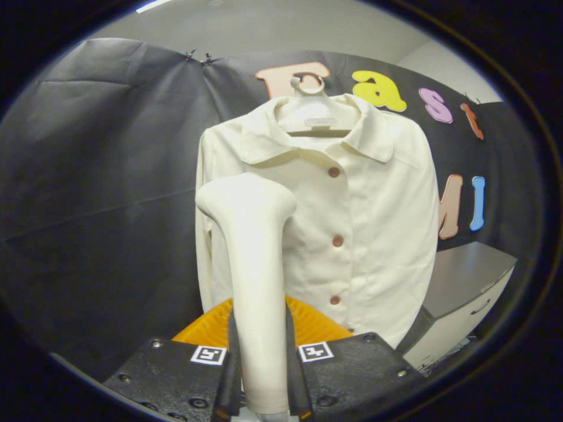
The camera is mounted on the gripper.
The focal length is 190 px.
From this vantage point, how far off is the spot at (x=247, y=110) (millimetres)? It's about 593 millimetres away.
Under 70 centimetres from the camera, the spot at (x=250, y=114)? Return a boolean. true
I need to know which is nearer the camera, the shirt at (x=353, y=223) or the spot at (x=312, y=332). The spot at (x=312, y=332) is nearer the lens.
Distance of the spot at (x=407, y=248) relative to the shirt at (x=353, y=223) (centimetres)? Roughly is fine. Just about 10 centimetres.
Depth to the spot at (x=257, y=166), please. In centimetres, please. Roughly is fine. Roughly 27 centimetres.
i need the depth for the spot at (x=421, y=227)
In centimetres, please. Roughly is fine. The spot at (x=421, y=227) sits about 24 centimetres away.
